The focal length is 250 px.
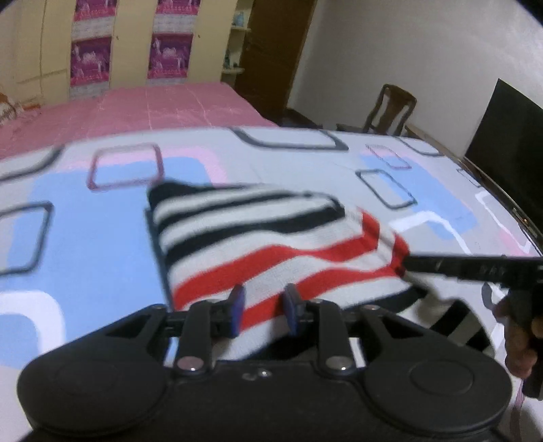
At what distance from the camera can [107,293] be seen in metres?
0.17

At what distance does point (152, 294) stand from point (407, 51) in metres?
2.61

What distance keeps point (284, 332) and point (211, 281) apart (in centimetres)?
5.9

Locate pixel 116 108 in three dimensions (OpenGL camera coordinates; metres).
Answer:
(-0.804, 0.659, -1.054)

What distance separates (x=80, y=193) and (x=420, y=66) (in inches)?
97.83

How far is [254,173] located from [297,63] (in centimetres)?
321.0

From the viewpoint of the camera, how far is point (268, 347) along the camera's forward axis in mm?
132

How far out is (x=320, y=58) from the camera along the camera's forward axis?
8.344ft

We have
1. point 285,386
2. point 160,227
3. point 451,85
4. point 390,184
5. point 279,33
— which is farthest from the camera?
point 279,33

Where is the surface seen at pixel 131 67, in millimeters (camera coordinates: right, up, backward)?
(-1183, 1429, -1611)

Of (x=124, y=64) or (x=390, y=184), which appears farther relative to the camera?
(x=124, y=64)

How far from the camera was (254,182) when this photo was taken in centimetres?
33.1

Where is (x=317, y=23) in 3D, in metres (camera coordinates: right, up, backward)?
(0.636, 2.670, -2.370)

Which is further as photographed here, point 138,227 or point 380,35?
point 380,35

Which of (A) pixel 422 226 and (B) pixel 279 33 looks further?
(B) pixel 279 33

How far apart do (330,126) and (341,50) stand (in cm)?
96.3

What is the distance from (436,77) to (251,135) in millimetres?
2090

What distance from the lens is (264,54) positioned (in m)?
2.46

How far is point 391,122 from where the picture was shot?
1.97 m

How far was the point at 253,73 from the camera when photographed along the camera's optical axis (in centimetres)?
258.5

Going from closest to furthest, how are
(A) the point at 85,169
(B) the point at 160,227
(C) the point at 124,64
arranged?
(B) the point at 160,227, (A) the point at 85,169, (C) the point at 124,64

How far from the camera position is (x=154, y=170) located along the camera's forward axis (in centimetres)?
30.6

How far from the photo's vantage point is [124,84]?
1682mm
